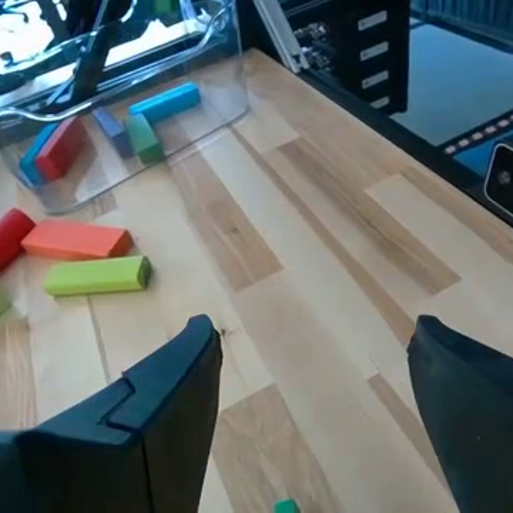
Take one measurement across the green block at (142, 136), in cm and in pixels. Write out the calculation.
True size ≈ 4.9 cm
Opposite edges: (132, 115), (155, 163)
Size in pixels = √((155 − 132)² + (163 − 115)²) = 53 px
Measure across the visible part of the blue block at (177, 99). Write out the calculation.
True size ≈ 5.9 cm
Opposite edges: (140, 115), (198, 91)
Size in pixels = √((198 − 140)² + (115 − 91)²) = 63 px
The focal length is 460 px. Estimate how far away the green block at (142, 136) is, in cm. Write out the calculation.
Distance = focal length × true size / size in pixels = 460 × 4.9 / 53 = 42.5 cm
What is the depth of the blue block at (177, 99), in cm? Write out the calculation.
Distance = focal length × true size / size in pixels = 460 × 5.9 / 63 = 43.1 cm
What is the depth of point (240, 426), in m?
0.245
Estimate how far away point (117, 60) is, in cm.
56.9
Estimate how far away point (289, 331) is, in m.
0.281
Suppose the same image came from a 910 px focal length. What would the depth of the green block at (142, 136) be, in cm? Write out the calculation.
Distance = focal length × true size / size in pixels = 910 × 4.9 / 53 = 84.1 cm
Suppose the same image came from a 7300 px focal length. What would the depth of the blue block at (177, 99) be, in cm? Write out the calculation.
Distance = focal length × true size / size in pixels = 7300 × 5.9 / 63 = 683.7 cm
